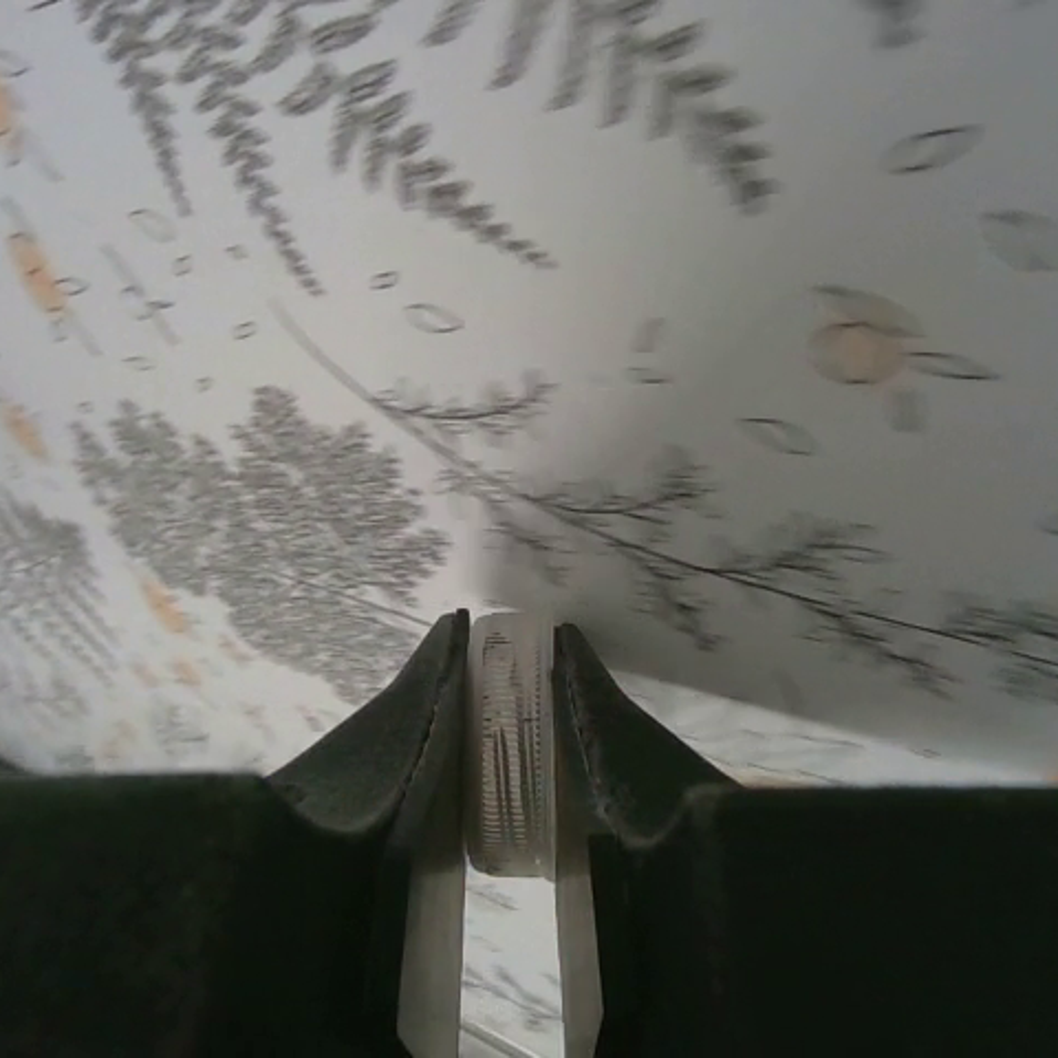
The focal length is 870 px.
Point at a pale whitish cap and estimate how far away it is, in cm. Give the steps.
Position in the image: (510, 821)
Edges: (509, 613), (509, 876)
Apparent size = 876 - 613 = 263 px
Physical size ≈ 3.9 cm
Distance from the camera = focal length * physical size / apparent size = 870 * 3.9 / 263 = 12.9 cm
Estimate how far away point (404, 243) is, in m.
0.120
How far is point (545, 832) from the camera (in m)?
0.122
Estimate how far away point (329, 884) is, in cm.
4.7
